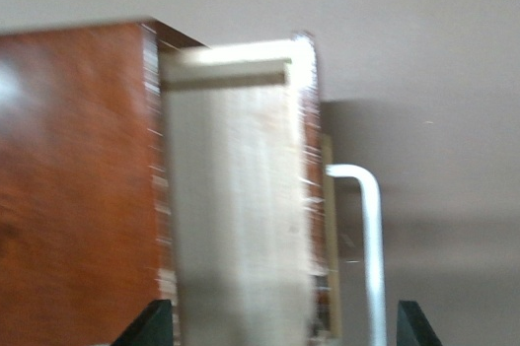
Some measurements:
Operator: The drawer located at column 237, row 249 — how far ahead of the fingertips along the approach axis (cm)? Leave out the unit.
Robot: 9.5
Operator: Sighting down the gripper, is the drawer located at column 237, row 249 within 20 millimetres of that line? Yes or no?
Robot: No.
